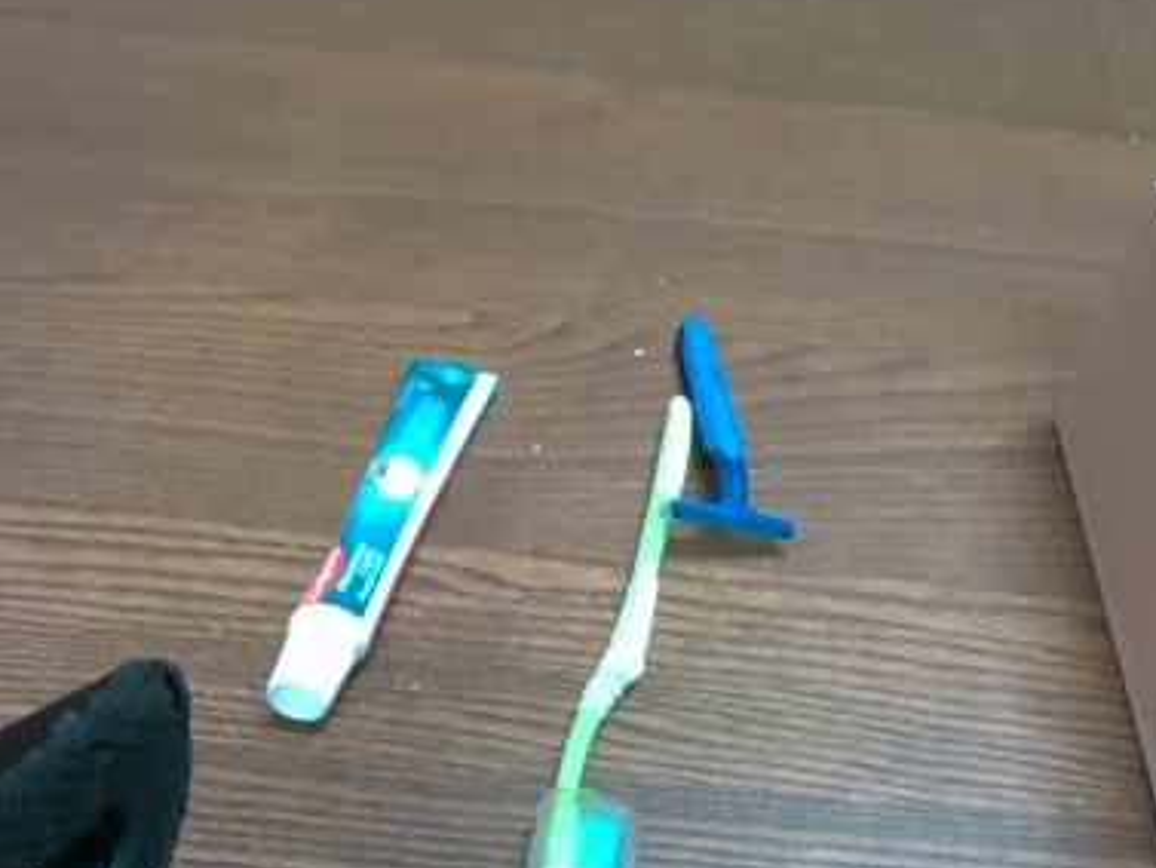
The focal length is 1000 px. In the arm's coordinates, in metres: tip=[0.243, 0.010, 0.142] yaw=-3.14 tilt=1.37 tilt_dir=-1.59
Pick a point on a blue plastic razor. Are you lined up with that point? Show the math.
Blue plastic razor: at (722, 513)
Going straight down, the gripper lands: below the picture
Offset right in the picture ≈ 0.026 m
Offset up in the picture ≈ 0.166 m
Picture right, in the arm's axes = (cos(yaw), sin(yaw)) = (cos(-3.14), sin(-3.14)) = (-1.000, -0.002)
Picture up, in the arm's axes = (-sin(yaw), cos(yaw)) = (0.002, -1.000)
Move = offset right × picture right + offset up × picture up = 0.026 × (-1.000, -0.002) + 0.166 × (0.002, -1.000) = (-0.026, -0.166) m
Goal = tip + move = (0.243, 0.010) + (-0.026, -0.166) = (0.217, -0.156) m
Distance to move = √((-0.026)² + (-0.166)²) = 0.168 m
Lined up (within 0.02 m)? 0.168 ≥ 0.02, so no
